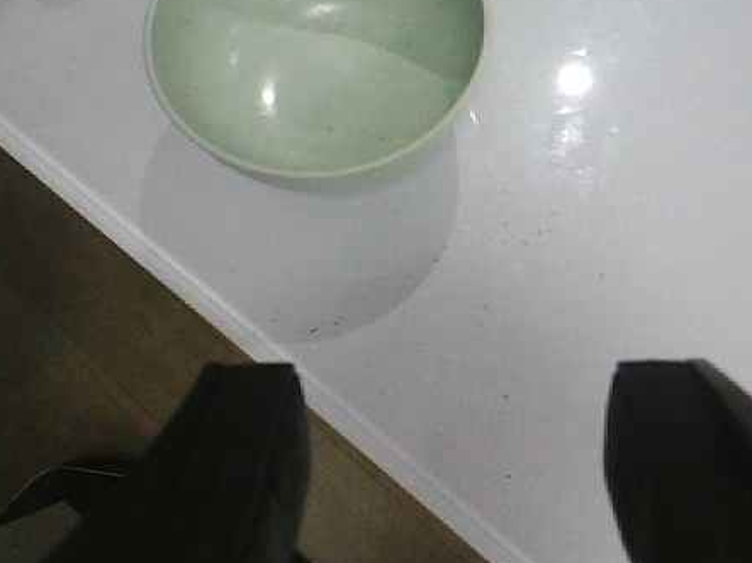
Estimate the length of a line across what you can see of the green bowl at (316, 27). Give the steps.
Actual size: about 13.0 cm
Edge pixels: (146, 35), (482, 35)
Size in pixels = 482 - 146 = 336 px
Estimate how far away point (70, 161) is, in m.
0.37
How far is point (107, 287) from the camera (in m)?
1.08
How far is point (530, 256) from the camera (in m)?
0.35
